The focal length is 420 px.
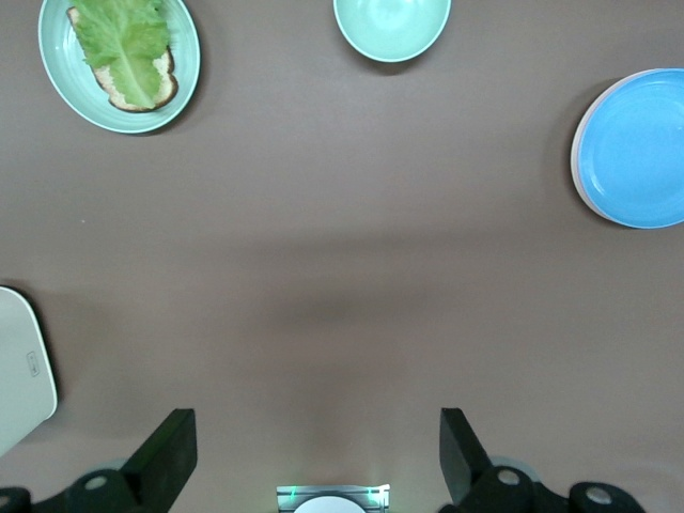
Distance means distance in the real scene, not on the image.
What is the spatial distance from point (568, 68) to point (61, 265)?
760 mm

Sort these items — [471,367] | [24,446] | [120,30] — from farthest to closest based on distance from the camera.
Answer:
1. [24,446]
2. [471,367]
3. [120,30]

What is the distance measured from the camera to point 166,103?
538 mm

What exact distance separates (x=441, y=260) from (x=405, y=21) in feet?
1.039

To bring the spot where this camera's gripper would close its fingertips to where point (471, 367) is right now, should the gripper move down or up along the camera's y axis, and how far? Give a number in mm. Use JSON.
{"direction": "down", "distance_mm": 103}

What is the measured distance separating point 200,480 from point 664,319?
792 mm

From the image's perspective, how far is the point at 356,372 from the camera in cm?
64.9

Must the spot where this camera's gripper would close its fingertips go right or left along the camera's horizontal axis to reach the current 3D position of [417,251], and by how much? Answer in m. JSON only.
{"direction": "right", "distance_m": 0.114}

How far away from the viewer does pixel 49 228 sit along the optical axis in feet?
1.959

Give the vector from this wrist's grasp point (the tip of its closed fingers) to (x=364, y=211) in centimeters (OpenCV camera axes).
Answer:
(3.8, -13.3, 41.9)

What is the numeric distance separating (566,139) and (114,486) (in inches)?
24.26

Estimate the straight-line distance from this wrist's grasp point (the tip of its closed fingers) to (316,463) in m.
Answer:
0.601

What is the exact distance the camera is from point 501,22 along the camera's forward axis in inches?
20.43

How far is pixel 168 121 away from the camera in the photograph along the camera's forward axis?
539 mm

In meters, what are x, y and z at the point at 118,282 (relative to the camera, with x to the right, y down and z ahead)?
(-0.341, 0.032, 0.617)

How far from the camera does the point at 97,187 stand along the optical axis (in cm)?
58.1

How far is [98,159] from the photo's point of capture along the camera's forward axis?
0.571 meters

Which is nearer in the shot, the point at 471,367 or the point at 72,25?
the point at 72,25

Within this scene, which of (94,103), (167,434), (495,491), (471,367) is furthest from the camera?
(471,367)

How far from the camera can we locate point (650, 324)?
620mm

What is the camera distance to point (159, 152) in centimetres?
56.7

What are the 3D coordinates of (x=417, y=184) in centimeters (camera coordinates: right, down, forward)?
(9.9, -10.6, 57.3)

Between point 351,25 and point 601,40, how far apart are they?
319 millimetres

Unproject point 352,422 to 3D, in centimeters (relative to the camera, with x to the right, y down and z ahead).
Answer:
(1.1, 26.3, 67.3)

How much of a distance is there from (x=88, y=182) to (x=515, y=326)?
65.6 cm

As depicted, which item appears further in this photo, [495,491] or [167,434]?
[167,434]
